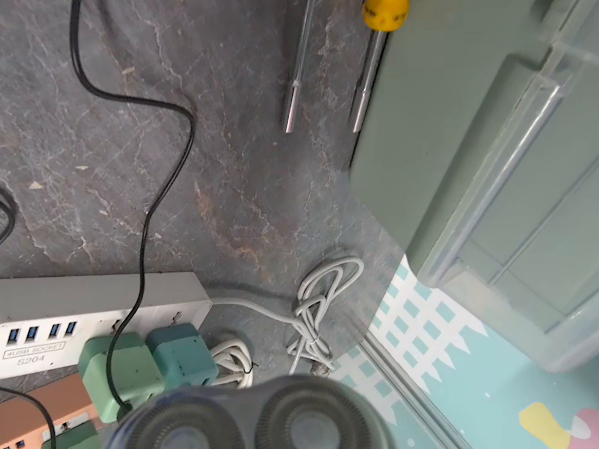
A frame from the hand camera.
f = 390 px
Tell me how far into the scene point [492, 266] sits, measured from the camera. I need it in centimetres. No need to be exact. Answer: 30 cm
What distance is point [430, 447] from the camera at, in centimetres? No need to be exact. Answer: 81 cm
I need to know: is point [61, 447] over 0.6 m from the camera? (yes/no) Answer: no
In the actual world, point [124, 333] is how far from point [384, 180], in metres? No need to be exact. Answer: 0.23 m
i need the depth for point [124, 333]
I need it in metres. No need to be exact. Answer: 0.25 m
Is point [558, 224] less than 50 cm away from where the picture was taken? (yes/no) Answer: yes
